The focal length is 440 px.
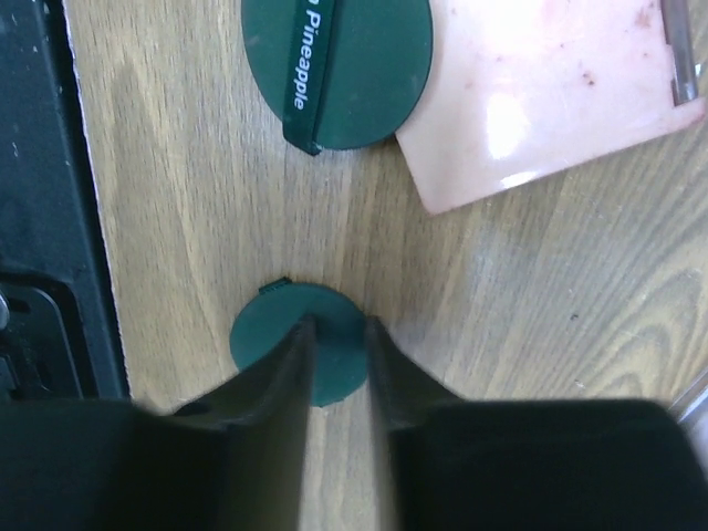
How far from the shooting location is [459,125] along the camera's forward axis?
0.346 feet

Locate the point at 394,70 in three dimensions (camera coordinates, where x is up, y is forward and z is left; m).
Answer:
(0.044, 0.096, -0.008)

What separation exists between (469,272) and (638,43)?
2.79 inches

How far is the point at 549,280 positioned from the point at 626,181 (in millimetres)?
35

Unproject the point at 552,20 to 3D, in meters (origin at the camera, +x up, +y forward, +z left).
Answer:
(0.053, 0.093, -0.042)

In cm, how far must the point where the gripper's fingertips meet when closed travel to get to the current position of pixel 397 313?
2.0

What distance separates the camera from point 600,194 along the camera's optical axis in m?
0.118

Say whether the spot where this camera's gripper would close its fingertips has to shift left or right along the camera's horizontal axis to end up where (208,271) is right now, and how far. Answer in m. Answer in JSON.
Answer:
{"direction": "left", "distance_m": 0.046}

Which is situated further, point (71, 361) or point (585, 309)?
point (71, 361)

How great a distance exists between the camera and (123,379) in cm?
18.9

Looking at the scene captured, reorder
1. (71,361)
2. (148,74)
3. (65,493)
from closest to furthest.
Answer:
(65,493) → (148,74) → (71,361)

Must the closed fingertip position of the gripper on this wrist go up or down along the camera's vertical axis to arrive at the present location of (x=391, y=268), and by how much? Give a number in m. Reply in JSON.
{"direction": "up", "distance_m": 0.020}

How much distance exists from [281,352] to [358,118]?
60mm

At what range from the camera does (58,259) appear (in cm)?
16.1

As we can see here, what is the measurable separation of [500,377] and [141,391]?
149 millimetres

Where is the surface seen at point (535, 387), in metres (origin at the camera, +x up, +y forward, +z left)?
(-0.042, 0.153, -0.063)

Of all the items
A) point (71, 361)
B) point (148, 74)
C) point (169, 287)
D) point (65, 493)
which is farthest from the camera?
point (71, 361)

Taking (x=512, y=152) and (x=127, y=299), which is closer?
(x=512, y=152)

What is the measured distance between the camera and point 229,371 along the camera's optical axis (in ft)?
0.568

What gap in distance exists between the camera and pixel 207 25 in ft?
0.374

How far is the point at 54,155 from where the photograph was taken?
0.141 metres

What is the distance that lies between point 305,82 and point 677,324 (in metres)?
0.131

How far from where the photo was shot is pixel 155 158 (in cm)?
13.5

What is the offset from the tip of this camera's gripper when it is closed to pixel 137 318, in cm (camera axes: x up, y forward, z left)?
(0.0, 1.9, 7.9)

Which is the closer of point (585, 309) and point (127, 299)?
point (585, 309)

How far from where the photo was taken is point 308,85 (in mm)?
102
